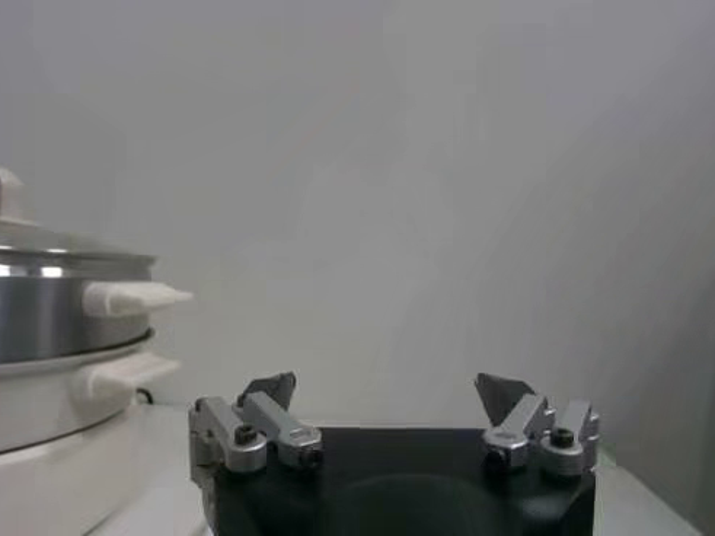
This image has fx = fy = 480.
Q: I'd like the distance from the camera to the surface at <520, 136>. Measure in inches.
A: 27.2 in
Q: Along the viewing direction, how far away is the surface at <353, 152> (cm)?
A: 69.9 cm
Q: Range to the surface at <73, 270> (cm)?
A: 32.9 cm
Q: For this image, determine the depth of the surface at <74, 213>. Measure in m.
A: 0.717 m
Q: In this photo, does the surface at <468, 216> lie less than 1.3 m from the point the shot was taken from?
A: yes
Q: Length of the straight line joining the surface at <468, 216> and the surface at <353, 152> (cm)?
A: 19.3 cm
